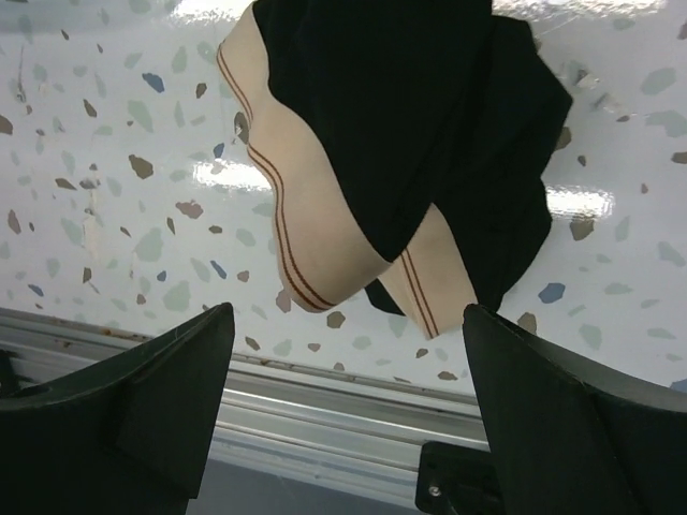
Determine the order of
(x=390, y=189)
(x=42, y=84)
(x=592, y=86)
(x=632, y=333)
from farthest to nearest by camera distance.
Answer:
(x=42, y=84)
(x=632, y=333)
(x=592, y=86)
(x=390, y=189)

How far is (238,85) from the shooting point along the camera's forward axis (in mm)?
197

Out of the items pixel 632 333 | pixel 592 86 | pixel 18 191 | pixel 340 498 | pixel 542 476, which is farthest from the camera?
pixel 340 498

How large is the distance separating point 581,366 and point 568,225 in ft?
0.546

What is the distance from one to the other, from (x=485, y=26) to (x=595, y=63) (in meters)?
0.081

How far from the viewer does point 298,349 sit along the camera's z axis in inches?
12.51

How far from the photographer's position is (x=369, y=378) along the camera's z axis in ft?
1.025

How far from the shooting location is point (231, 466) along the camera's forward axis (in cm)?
39.2

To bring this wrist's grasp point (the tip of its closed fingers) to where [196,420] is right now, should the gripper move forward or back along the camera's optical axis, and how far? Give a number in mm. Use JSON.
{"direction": "back", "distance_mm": 35}

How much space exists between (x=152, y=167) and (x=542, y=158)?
242 millimetres

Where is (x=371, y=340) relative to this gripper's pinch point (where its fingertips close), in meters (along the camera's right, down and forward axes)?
(0.015, 0.036, 0.149)

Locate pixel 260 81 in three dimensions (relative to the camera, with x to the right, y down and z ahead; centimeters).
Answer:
(-3.9, -7.8, 17.9)

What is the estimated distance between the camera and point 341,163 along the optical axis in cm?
14.3

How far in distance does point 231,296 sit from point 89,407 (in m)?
0.250

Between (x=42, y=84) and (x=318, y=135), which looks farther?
(x=42, y=84)

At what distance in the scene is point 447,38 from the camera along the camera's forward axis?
15.1 centimetres

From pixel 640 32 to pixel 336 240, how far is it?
17.6cm

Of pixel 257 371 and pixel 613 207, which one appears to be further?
pixel 257 371

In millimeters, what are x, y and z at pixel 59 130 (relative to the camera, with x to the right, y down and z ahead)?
(-205, -94, 293)

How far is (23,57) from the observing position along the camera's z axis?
10.89 inches

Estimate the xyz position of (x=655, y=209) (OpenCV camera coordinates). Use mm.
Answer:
(159, -28, 218)

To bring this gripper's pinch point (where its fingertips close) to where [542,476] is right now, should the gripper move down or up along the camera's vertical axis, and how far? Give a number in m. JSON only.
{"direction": "down", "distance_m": 0.027}

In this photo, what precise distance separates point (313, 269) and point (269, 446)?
0.281 m

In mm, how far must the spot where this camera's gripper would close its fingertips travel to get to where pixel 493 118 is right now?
91

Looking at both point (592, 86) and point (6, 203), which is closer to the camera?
point (592, 86)

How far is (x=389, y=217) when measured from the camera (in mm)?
134

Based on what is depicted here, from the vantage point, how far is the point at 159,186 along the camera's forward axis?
0.291 metres
